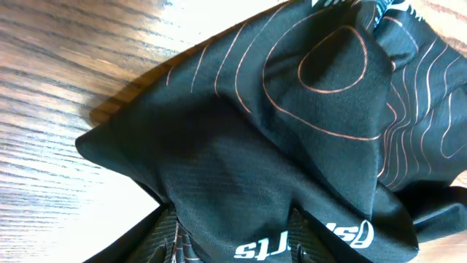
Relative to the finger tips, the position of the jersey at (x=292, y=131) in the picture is higher.
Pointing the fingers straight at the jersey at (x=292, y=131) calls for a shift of 24 millimeters to the right and 30 millimeters up.
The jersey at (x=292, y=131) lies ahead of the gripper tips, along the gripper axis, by 16 millimeters.
